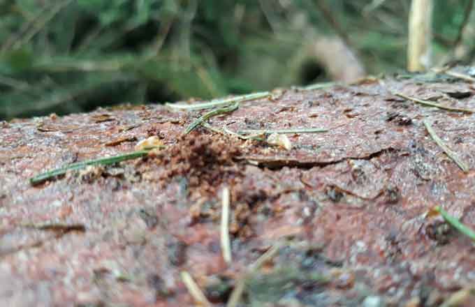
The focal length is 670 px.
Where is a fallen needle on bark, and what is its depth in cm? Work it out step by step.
Pixel: (446, 147)
Opposite edges: (424, 120), (466, 171)
Size in pixels = √((466 - 424)² + (171 - 120)²) = 66 px
Actual size ≈ 1.0 cm
Distance from the camera = focal length × actual size / size in pixels = 670 × 1.0 / 66 = 10.2 cm
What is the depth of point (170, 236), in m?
0.084
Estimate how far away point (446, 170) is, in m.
0.097
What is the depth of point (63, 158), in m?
0.098
